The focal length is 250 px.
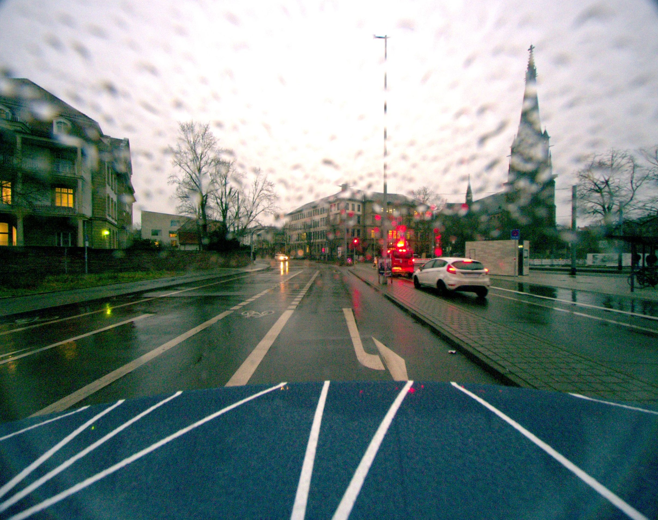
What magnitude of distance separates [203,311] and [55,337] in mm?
3229

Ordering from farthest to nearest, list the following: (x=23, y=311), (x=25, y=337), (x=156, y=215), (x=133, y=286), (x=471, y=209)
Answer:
(x=156, y=215), (x=471, y=209), (x=133, y=286), (x=23, y=311), (x=25, y=337)

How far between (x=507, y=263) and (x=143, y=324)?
2232 cm

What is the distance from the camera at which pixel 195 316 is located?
735cm

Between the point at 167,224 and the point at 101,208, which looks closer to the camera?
the point at 101,208

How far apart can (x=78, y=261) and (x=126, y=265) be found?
3248mm

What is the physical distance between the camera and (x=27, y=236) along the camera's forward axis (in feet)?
90.5

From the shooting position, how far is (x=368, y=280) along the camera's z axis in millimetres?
15123

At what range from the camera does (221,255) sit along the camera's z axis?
108 ft

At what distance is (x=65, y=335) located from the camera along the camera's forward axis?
5.74 meters

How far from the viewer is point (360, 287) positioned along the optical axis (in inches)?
492

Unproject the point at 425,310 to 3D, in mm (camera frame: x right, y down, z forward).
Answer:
(2662, 1383, 6777)

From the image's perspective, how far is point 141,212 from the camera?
74472 millimetres

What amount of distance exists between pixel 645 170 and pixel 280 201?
59395mm

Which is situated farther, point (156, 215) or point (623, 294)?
point (156, 215)

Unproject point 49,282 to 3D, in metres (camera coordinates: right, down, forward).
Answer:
(-14.33, 1.16, 12.58)

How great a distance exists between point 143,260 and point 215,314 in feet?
74.8

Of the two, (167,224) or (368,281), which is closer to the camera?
(368,281)

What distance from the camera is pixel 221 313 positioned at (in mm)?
7595

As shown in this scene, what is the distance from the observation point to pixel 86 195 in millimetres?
30235

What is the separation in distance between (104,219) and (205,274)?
20.5 meters

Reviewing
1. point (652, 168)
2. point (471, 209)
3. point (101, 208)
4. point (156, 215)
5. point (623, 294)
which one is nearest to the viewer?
point (623, 294)

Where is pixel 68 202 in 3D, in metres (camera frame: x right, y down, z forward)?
(-34.92, -7.73, 32.89)
